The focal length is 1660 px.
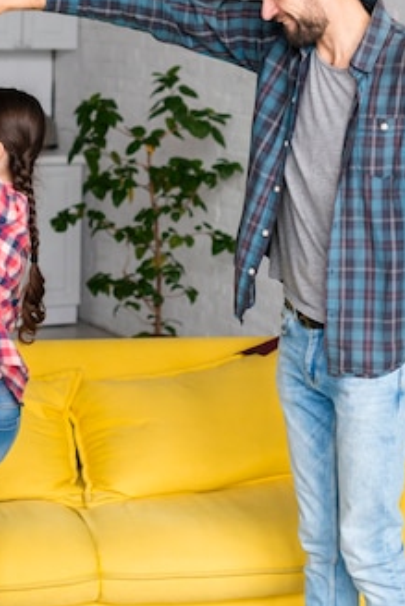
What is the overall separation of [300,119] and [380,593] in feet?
2.92

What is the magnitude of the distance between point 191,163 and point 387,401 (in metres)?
3.41

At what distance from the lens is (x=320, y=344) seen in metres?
2.97

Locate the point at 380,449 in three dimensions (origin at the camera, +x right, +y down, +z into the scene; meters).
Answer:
(0.32, 0.26, 2.96)

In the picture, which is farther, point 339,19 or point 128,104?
point 128,104

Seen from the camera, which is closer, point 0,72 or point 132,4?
point 132,4

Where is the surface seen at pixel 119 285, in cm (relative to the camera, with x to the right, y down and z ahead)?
(-31, -7, 621)

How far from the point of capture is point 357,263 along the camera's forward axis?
113 inches

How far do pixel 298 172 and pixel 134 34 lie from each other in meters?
4.44

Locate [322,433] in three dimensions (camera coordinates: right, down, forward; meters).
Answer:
(0.22, 0.24, 3.08)

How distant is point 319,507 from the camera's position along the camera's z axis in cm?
315

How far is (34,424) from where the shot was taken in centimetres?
380

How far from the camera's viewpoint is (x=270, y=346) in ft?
13.6

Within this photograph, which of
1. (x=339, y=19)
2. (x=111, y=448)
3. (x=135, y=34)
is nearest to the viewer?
(x=339, y=19)

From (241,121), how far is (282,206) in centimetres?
350

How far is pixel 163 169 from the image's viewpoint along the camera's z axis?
633 centimetres

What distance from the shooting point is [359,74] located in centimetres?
284

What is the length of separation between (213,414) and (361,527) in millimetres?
892

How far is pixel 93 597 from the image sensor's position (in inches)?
135

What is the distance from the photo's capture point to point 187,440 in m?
3.80

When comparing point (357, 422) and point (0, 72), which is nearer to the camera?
point (357, 422)

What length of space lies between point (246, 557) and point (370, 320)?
32.2 inches

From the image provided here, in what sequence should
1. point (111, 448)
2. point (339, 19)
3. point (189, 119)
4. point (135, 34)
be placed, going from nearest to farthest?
point (339, 19) → point (111, 448) → point (189, 119) → point (135, 34)
